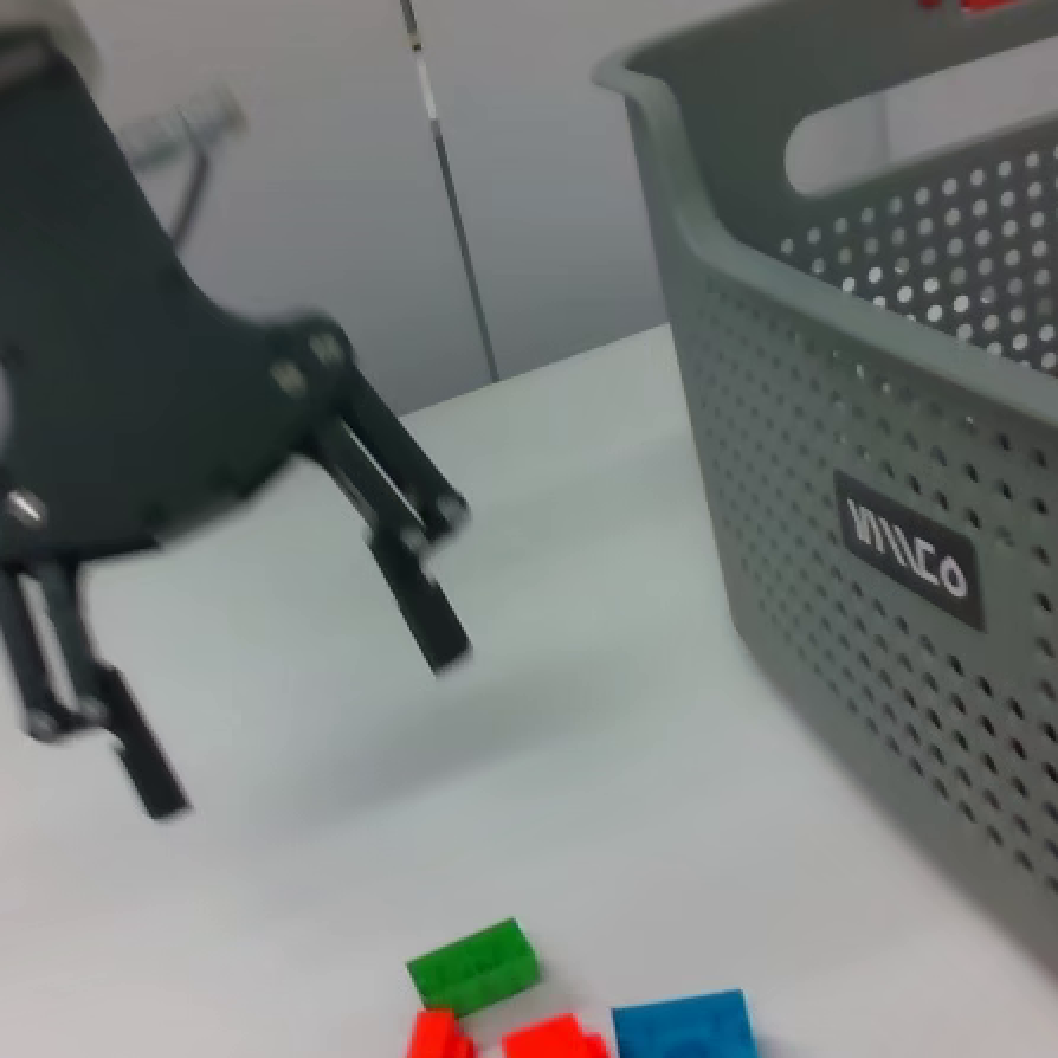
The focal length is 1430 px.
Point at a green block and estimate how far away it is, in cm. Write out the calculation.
Location: (469, 962)
Edges: (420, 996), (533, 946)
Span in the image = √((533 - 420)² + (996 - 946)²) = 124 px
True span ≈ 3.1 cm
Distance = focal length · true span / span in the image = 1430 · 3.1 / 124 = 35.8 cm
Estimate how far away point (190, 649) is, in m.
0.57
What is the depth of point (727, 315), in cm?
37.1
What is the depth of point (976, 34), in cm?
45.6
